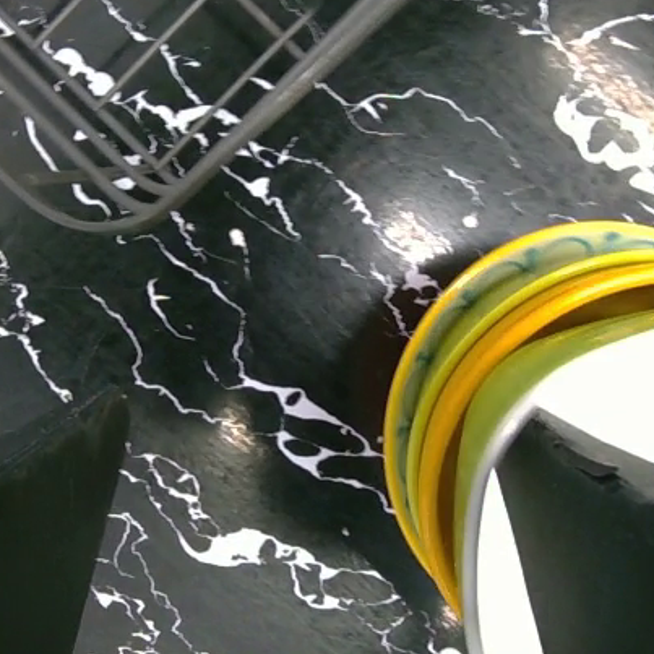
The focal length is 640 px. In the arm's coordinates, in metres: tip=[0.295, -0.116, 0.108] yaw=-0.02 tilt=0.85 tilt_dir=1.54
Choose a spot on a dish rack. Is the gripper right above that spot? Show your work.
Dish rack: pixel (143, 174)
Spot straight below the gripper: (307, 365)
Offset right in the image: about -0.063 m
Offset up in the image: about 0.073 m
Image right, in the arm's axes = (cos(yaw), sin(yaw)) = (cos(-0.02), sin(-0.02)) = (1.000, -0.020)
Image up, in the arm's axes = (-sin(yaw), cos(yaw)) = (0.020, 1.000)
Move = offset right * image right + offset up * image up = -0.063 * (1.000, -0.020) + 0.073 * (0.020, 1.000) = (-0.062, 0.074) m
New position = tip + move = (0.295, -0.116) + (-0.062, 0.074) = (0.233, -0.042) m
Length of the move = sqrt((-0.062)^2 + 0.074^2) = 0.097 m
Lined up (within 0.02 m)? 0.097 >= 0.02, so no
